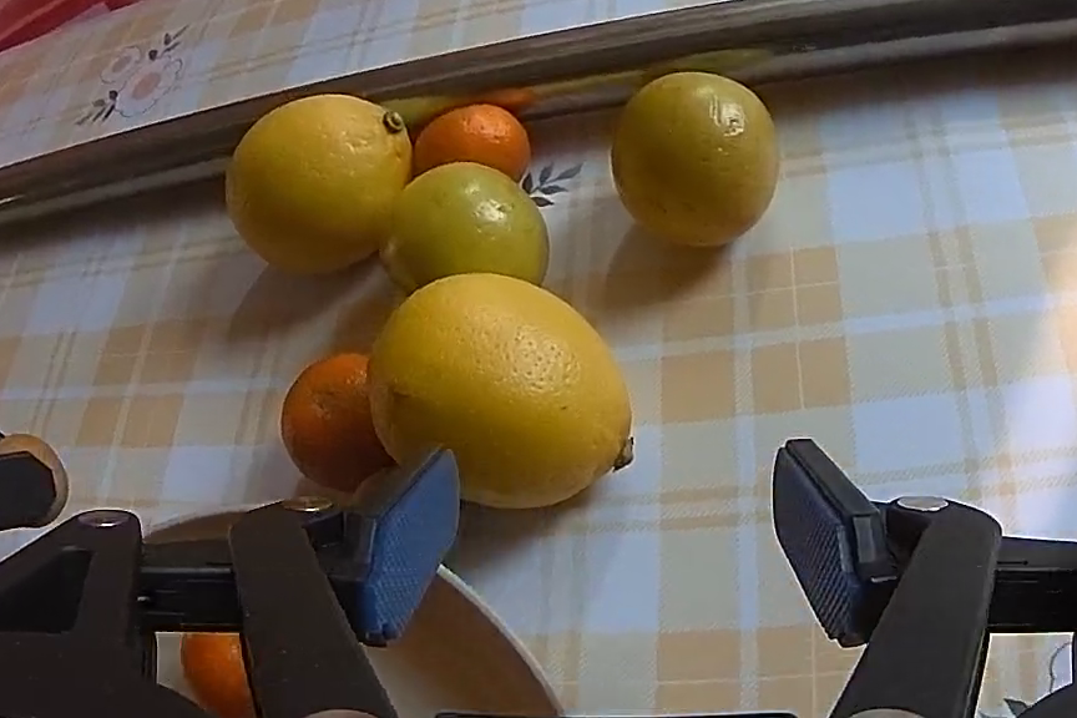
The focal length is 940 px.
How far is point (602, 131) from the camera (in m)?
0.301
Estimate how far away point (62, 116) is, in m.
0.414
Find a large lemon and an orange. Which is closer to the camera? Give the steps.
Large lemon: pixel (481, 364), depth ≈ 19.8 cm
Orange: pixel (481, 134), depth ≈ 27.4 cm
Comparison: 19.8 < 27.4
Closer to the camera: large lemon
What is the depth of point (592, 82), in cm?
28.9
